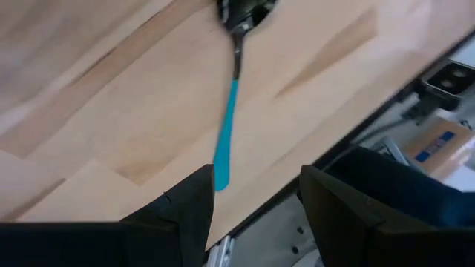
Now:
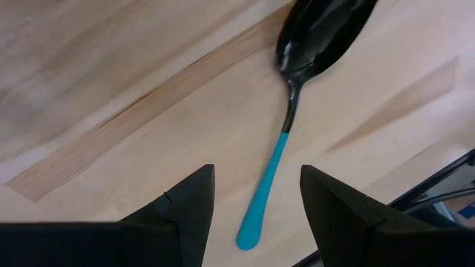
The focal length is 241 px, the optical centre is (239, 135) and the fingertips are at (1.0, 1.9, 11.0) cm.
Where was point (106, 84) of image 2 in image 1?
[69, 46]
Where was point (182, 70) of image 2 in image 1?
[136, 30]
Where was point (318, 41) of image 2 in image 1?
out of view
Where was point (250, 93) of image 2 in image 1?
[199, 46]
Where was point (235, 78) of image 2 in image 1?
[184, 33]
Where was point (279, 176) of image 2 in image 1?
[237, 121]
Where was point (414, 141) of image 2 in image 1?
[351, 82]
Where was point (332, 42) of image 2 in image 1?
out of view
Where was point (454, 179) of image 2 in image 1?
[389, 114]
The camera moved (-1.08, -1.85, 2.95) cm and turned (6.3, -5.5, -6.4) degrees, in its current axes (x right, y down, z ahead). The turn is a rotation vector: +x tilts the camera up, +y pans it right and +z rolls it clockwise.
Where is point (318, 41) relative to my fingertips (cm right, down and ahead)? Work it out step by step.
In image 1: out of view, so can't triangulate
Estimated depth: about 12.0 cm
Right of the camera = (x - centre x) * depth / focal length = (318 - 239) * 12.0 / 241 = 3.9 cm
Down from the camera = (y - centre y) * depth / focal length = (41 - 135) * 12.0 / 241 = -4.7 cm
From the fingertips = (right, down, depth) - fingertips = (3.9, -4.7, 12.0) - (1.0, 1.9, 11.0) = (2.9, -6.6, 1.0) cm
Between the fingers? no
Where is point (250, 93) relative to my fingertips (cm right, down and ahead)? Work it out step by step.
In image 1: (199, 46)
Lens distortion: small
Without the rotation = (199, 46) rotated by (-6.3, 5.5, 6.4) degrees = (232, 73)
Disparity in y = 73 - 93 = -20 px
Pixels from centre = 73 - 135 = -62 px
Depth = (focal length * move down - pixels from centre * move ahead) / disparity = (241 * (-1.85) - (-62) * 2.95) / (-20) = (-445.85 - (-182.9)) / (-20) = -262.95 / (-20) = 13.1 cm
Right of the camera = (x - centre x) * depth / focal length = (250 - 239) * 13.1 / 241 = 0.6 cm
Down from the camera = (y - centre y) * depth / focal length = (93 - 135) * 13.1 / 241 = -2.3 cm
From the fingertips = (right, down, depth) - fingertips = (0.6, -2.3, 13.1) - (1.0, 1.9, 11.0) = (-0.4, -4.2, 2.1) cm
Between the fingers? no
